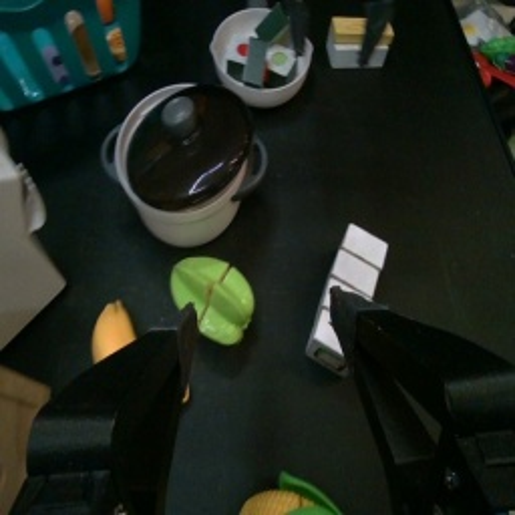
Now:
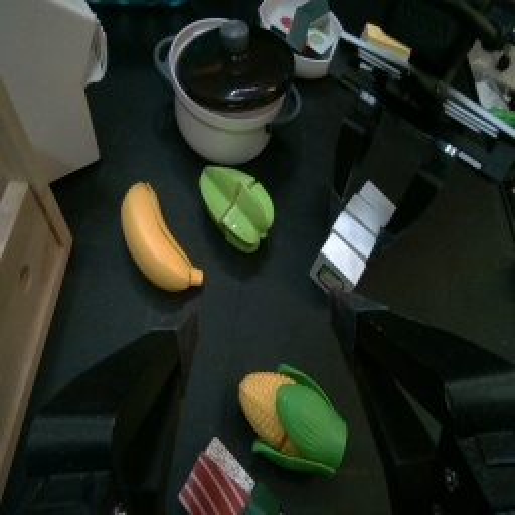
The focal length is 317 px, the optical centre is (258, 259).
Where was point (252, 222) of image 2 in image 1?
[230, 320]
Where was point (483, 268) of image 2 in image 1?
[496, 273]
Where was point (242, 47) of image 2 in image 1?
[190, 126]
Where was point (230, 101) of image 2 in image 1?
[188, 196]
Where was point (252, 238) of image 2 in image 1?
[233, 337]
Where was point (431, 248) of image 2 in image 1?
[434, 268]
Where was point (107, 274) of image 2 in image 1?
hidden
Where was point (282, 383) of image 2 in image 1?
[287, 509]
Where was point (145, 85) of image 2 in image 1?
[103, 177]
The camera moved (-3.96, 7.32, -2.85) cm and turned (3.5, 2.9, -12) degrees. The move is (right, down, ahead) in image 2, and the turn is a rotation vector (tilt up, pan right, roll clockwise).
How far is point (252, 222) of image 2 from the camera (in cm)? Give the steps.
In image 1: (230, 320)
Lens distortion: small, but non-square pixels can throw off triangulation
Depth ≈ 29.2 cm
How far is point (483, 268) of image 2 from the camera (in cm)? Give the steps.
In image 1: (496, 273)
Lens distortion: small
With the camera's turn undone = (496, 273) rotated by (-3.5, -2.9, 12) degrees = (464, 338)
Shift in y = 338 - 268 = 70 px
Pixels from centre = 338 - 259 = 79 px
Depth = (focal length × move down - pixels from centre × move ahead) / shift = (317 × 7.32 - 79 × (-2.85)) / 70 = (2320.44 - (-225.15)) / 70 = 2545.59 / 70 = 36.4 cm
